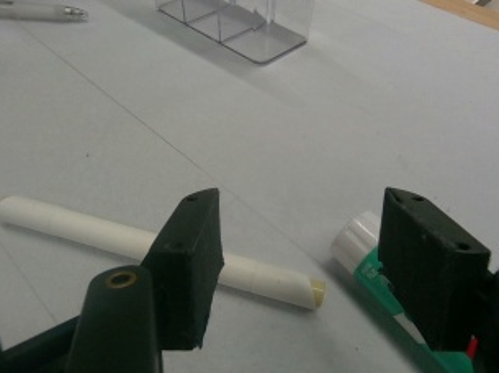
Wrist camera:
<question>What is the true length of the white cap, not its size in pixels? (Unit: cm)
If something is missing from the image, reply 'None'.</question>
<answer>around 2.4 centimetres</answer>
